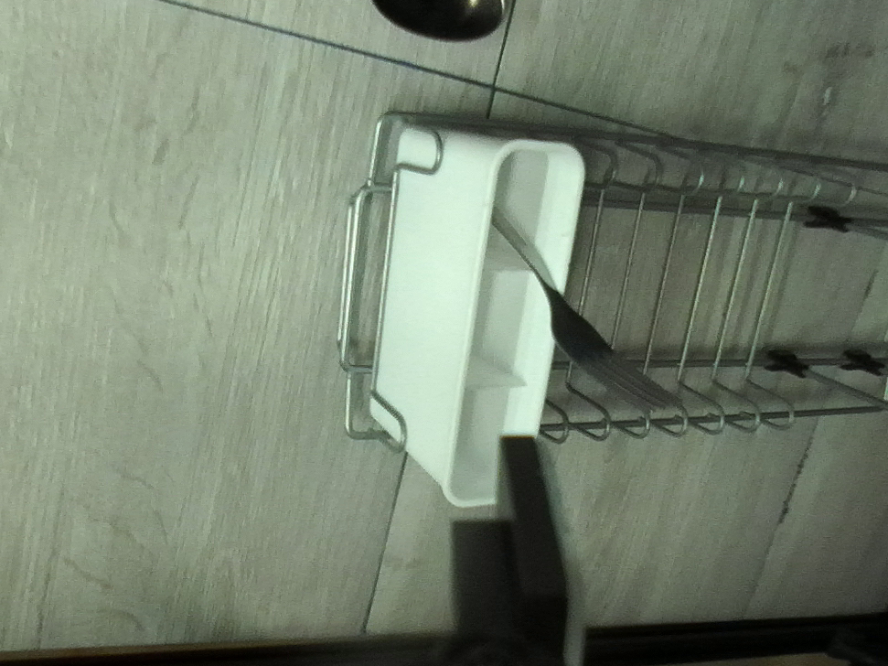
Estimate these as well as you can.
How long is the caddy at <432, 323> from one end to the other?
151 mm
How far from the camera would you say the fork at <596, 343> is?
404 mm
How far apart, point to point, are the caddy at <432, 323> and the fork at <596, 343>?
73 mm
